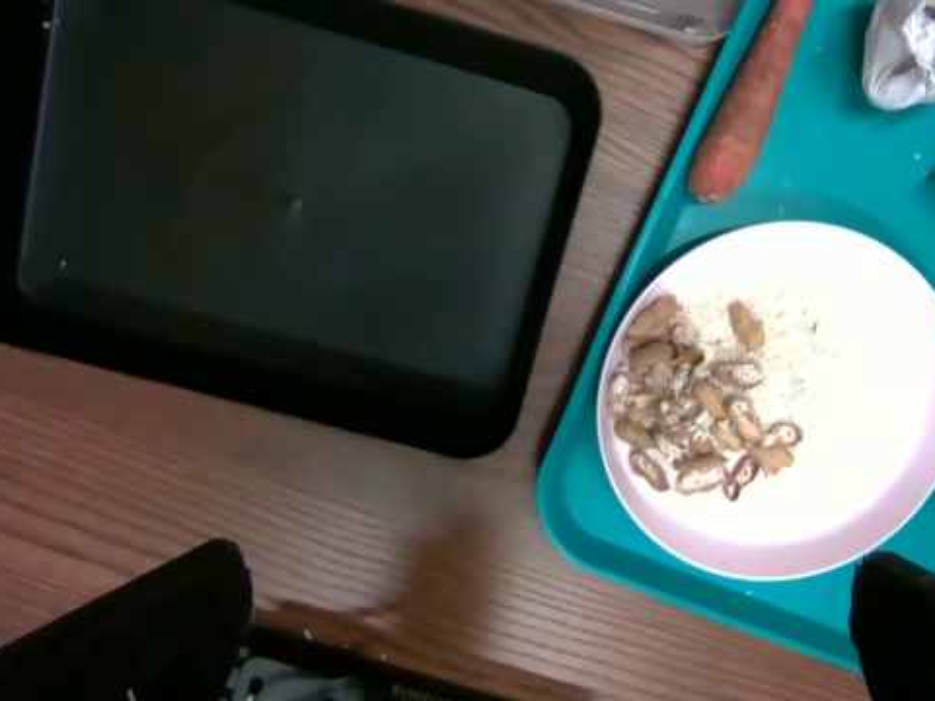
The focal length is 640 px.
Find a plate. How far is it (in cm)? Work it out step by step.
Location: (860, 357)
Opposite edges: (780, 222), (780, 579)
Size in pixels = 579 - 222 = 357 px
Physical size ≈ 19.0 cm
Distance from the camera = focal length * physical size / size in pixels = 640 * 19.0 / 357 = 34.1 cm
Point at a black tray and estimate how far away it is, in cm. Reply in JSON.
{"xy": [260, 182], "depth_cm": 30.5}
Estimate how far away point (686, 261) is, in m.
0.31
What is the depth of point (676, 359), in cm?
31.8
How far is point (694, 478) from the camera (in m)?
0.34
